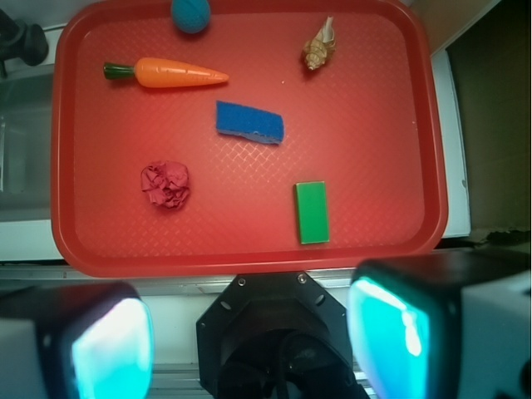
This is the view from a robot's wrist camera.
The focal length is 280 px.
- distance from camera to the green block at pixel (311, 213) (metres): 0.26
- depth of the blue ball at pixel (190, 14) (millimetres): 258
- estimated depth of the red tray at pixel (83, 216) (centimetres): 27
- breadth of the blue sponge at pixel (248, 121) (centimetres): 3
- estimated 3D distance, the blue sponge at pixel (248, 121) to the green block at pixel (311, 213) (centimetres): 11
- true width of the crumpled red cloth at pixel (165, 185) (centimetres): 4
